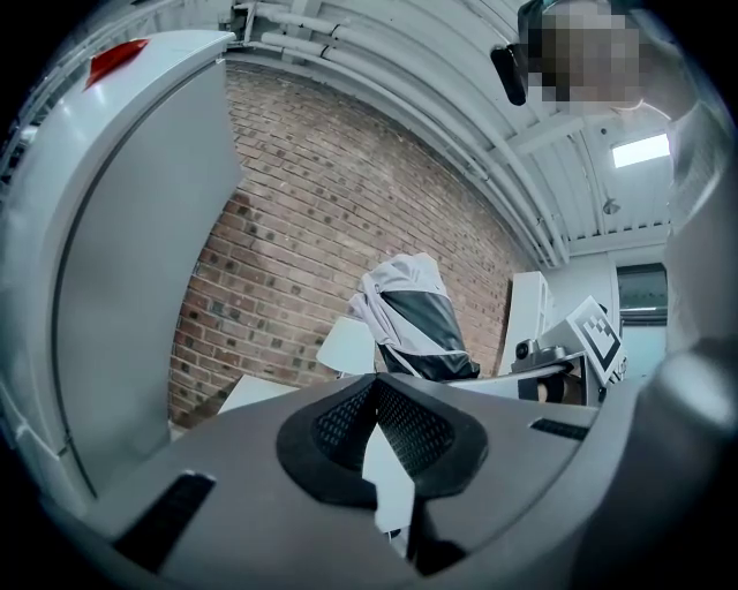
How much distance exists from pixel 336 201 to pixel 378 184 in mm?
279

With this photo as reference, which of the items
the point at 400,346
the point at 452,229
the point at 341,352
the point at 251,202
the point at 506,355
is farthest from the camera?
the point at 506,355

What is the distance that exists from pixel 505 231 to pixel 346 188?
1.672 metres

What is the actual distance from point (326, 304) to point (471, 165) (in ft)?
5.252

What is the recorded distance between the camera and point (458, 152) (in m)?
1.115

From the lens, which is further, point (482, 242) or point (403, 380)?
point (482, 242)

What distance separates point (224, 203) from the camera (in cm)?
50.4

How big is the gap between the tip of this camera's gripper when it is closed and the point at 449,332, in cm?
6.7

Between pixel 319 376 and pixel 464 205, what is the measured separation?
4.879 feet

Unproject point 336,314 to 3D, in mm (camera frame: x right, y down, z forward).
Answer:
(-144, 102, 751)

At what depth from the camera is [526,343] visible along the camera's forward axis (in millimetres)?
141

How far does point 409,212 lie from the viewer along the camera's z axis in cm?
94.7

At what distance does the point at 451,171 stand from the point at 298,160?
1.154m

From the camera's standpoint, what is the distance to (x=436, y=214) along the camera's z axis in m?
1.038

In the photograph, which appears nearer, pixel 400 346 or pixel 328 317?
pixel 400 346

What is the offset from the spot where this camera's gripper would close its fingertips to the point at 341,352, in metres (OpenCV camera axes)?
(-0.094, 0.143, 0.427)

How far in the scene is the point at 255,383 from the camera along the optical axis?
0.554 metres

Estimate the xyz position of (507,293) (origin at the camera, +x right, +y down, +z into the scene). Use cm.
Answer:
(132.4, 2.4, 141.0)

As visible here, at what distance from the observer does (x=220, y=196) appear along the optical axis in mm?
460

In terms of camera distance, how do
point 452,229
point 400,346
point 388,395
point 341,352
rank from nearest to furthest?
point 388,395 → point 400,346 → point 341,352 → point 452,229

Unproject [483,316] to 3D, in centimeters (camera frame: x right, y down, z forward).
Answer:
(89.1, 19.9, 120.9)

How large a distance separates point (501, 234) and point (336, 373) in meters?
1.839

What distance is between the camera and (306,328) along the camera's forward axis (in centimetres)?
69.5

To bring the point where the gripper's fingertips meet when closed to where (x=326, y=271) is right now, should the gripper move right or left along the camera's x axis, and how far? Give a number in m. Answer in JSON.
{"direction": "left", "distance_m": 0.190}

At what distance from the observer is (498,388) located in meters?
0.101

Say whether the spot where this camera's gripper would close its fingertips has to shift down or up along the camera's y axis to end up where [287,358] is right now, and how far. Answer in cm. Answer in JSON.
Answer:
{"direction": "down", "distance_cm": 22.9}

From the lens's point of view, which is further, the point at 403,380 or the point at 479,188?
the point at 479,188
